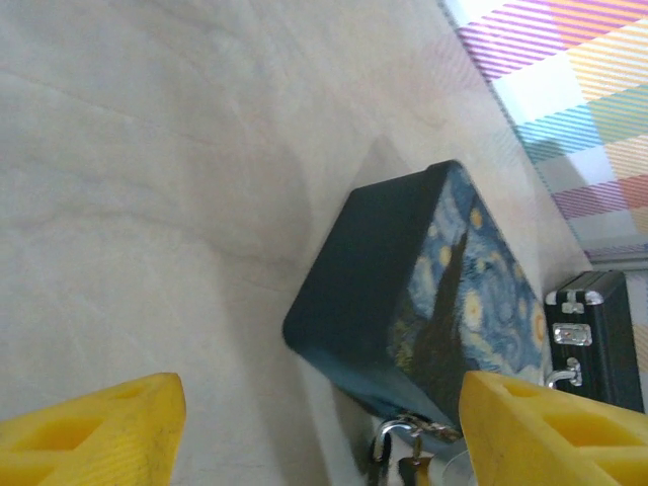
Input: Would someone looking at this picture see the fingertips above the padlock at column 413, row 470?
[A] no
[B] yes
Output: B
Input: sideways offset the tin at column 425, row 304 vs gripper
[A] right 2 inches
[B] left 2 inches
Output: A
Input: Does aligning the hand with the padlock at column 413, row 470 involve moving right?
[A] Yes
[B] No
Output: A
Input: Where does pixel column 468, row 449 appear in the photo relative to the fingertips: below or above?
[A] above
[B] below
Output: B
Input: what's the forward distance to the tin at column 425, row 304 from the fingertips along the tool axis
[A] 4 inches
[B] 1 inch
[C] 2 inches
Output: A
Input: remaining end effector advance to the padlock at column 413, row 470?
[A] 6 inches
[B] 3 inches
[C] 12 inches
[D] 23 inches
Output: B
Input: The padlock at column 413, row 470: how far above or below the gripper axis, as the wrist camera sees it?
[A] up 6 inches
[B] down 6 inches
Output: B
